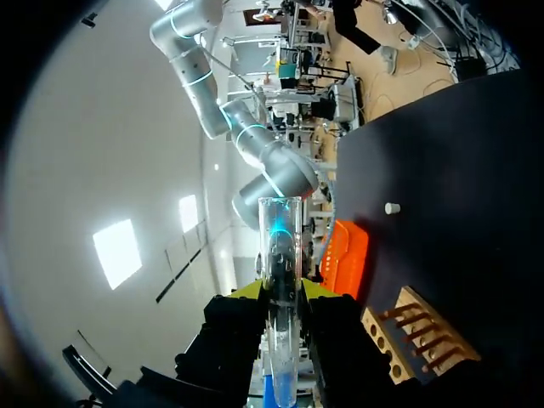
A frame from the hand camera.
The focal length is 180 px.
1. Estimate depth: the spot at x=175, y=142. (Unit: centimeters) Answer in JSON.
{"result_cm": 244.2}
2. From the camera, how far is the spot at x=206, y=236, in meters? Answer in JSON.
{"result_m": 3.894}
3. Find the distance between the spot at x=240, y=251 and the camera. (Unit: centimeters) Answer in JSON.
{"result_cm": 576.0}
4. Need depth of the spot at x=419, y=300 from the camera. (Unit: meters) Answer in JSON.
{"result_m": 0.203}
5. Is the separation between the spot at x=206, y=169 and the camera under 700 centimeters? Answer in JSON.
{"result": true}
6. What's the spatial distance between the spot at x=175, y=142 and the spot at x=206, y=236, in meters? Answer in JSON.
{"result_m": 2.244}
